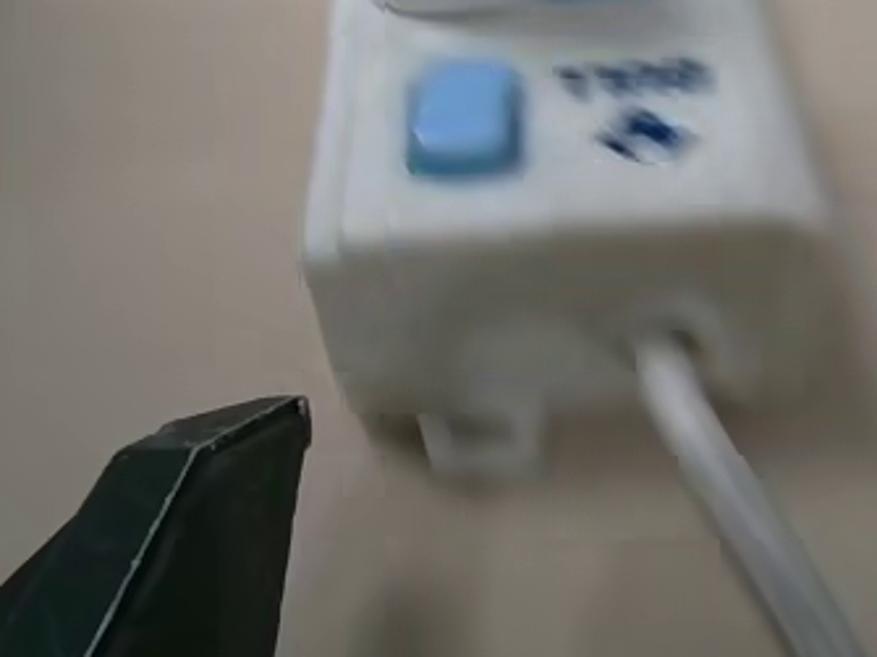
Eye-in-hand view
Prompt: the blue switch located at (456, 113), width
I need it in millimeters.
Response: 13 millimeters.

